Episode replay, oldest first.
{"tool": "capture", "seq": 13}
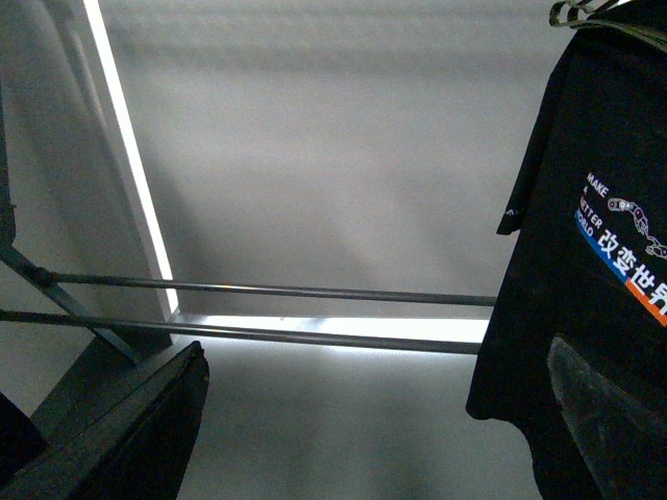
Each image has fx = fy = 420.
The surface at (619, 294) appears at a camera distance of 52.4 centimetres.
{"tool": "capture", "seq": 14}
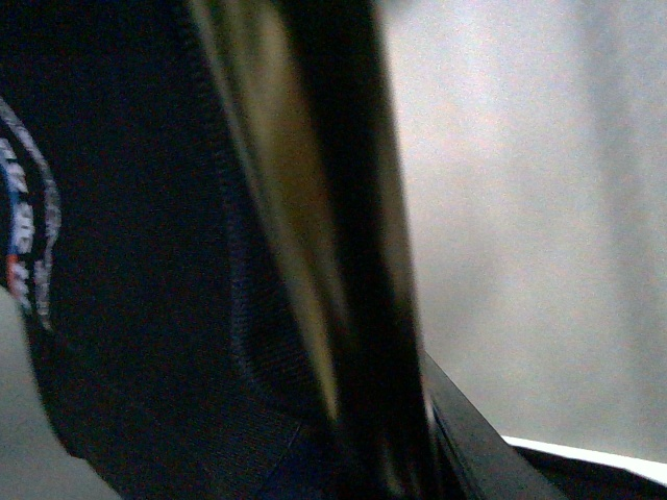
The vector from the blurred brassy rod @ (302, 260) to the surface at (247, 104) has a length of 4.8 centimetres.
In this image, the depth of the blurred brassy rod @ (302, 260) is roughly 11.1 centimetres.
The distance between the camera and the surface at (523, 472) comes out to 6.1 centimetres.
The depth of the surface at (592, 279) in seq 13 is 57.2 centimetres.
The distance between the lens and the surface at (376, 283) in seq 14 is 10.9 centimetres.
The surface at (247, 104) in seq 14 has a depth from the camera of 11.8 centimetres.
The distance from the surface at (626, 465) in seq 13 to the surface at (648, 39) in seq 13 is 48.5 centimetres.
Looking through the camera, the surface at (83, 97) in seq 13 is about 146.3 centimetres away.
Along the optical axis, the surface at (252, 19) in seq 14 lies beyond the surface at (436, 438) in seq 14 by 4.0 centimetres.
